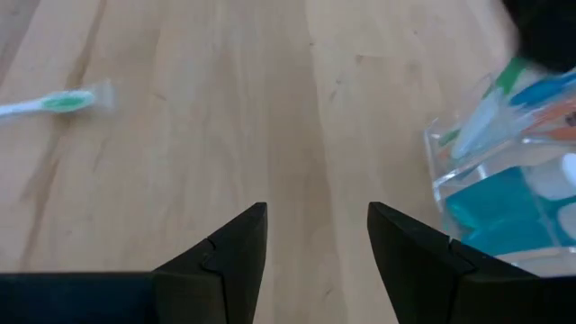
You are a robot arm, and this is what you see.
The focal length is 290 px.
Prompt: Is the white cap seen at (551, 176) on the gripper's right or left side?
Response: right

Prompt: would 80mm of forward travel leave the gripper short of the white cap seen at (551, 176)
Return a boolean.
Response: false

